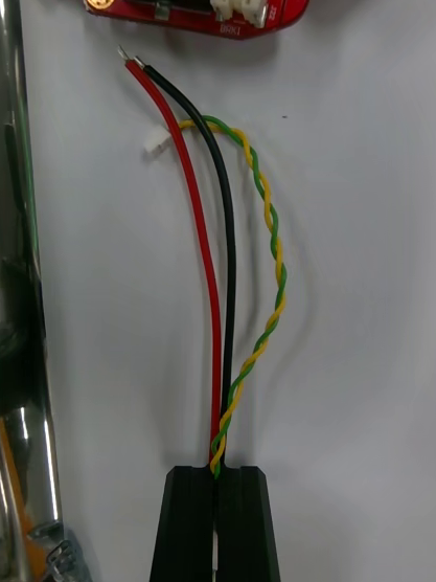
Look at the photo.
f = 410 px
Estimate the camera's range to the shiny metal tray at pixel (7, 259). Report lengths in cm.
~9 cm
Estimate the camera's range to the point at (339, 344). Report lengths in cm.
~10 cm
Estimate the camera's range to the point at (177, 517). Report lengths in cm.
~9 cm
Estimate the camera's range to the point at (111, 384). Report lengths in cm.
~10 cm
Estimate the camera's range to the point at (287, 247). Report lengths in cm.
~9 cm
